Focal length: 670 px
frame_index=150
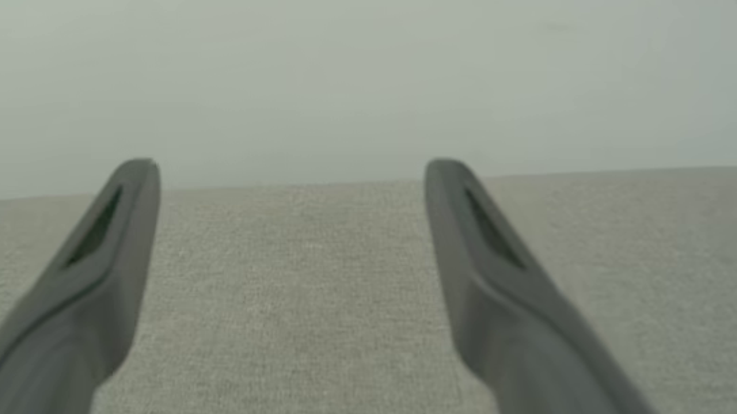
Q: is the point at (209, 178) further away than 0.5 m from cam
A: yes
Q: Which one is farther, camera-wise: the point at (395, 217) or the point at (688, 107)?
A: the point at (688, 107)
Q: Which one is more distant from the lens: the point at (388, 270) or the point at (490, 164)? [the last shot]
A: the point at (490, 164)
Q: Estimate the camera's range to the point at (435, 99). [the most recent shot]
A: 0.671 m
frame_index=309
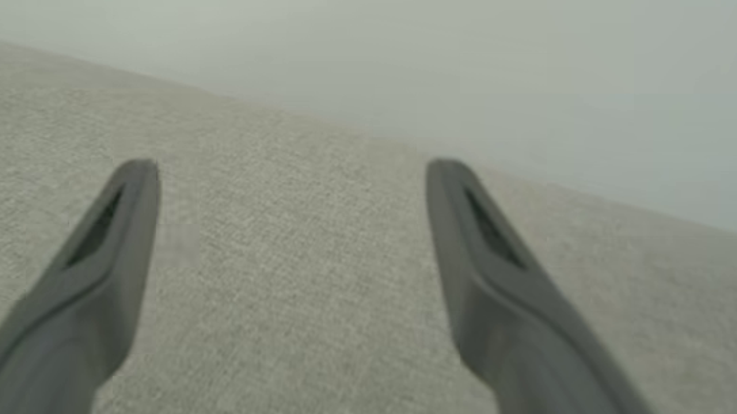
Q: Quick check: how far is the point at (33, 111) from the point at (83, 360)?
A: 0.254 m
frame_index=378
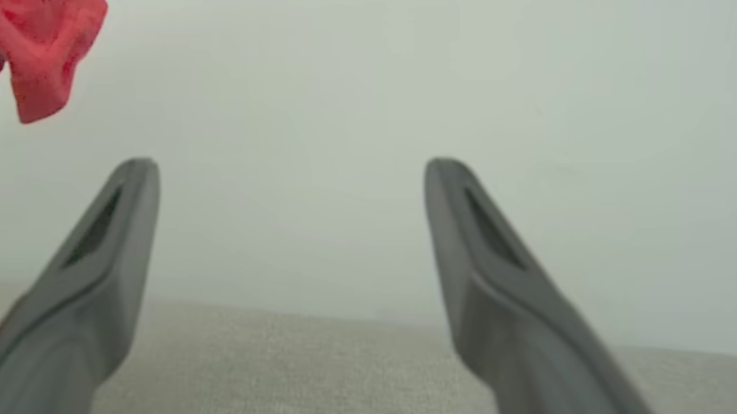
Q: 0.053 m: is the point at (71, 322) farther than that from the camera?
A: yes
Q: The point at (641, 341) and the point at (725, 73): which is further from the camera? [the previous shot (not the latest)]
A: the point at (725, 73)
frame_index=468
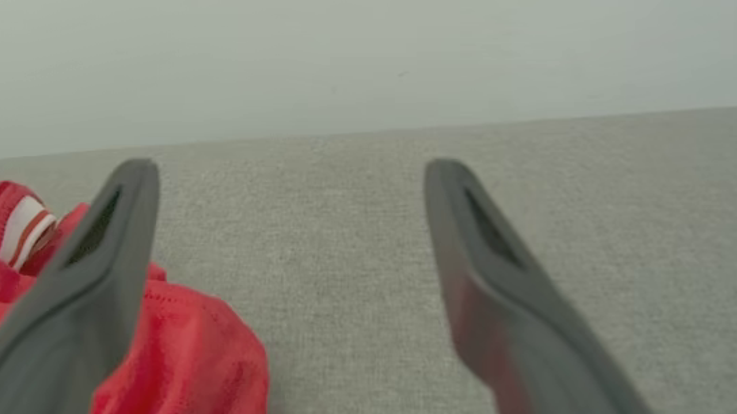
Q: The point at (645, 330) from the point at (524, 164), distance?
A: 0.154 m
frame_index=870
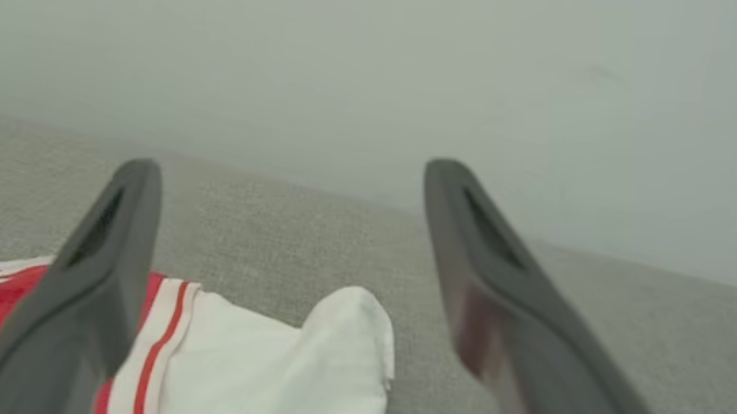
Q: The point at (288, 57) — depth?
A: 0.565 m
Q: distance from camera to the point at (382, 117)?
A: 0.585 m
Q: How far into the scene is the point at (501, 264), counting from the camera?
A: 0.086 m
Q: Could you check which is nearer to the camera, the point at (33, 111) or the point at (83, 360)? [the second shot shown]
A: the point at (83, 360)
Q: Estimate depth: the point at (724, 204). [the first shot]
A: 0.467 m
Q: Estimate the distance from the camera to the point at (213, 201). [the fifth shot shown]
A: 0.385 m
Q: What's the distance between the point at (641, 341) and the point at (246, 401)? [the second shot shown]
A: 0.120 m
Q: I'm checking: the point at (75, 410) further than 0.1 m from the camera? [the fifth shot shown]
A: no
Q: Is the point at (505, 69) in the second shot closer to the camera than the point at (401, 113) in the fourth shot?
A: yes
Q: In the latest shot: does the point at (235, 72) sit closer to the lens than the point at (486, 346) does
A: no
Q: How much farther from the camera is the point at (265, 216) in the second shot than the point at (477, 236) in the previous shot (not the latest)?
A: 0.149 m
